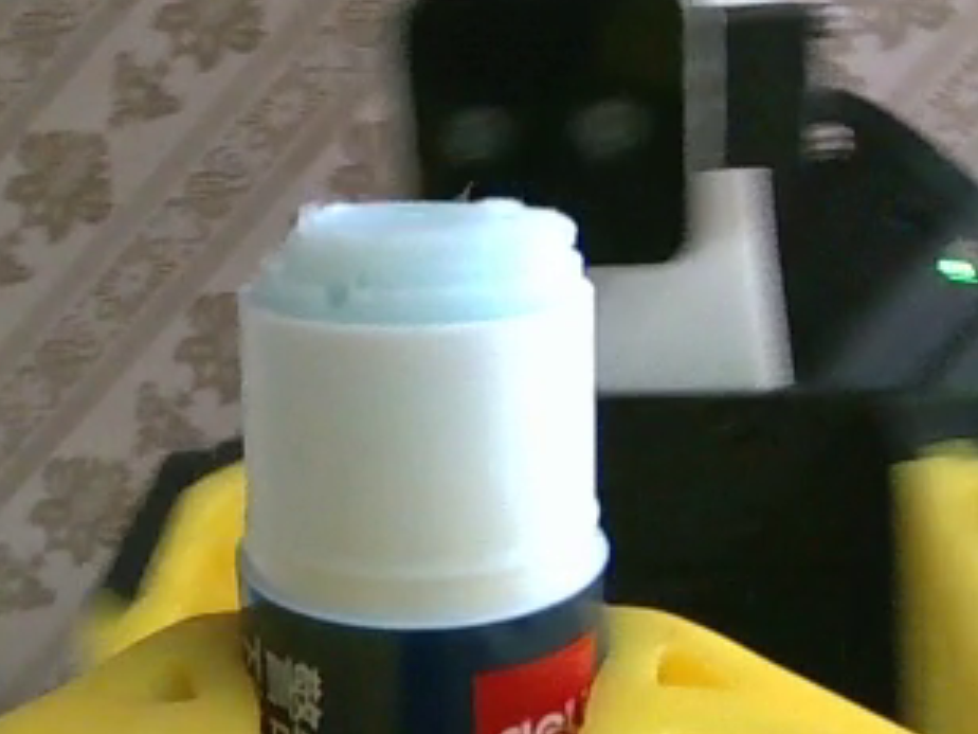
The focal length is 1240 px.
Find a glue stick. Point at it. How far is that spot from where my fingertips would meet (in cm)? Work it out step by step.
Where the fingertips would meet: at (422, 687), depth ≈ 9.4 cm
Glue stick: at (427, 548), depth ≈ 7.3 cm
Ahead = object depth - fingertip depth = 7.3 - 9.4 = -2.1 cm
Right of the fingertips ≈ 0.0 cm
Down from the fingertips ≈ -1.6 cm
Total distance = √(ahead² + right² + down²) = √((-2.1)² + 0.0² + (-1.6)²) = 2.6 cm
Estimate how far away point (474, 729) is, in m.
0.074
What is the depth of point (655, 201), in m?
0.174
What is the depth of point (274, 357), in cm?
7.7
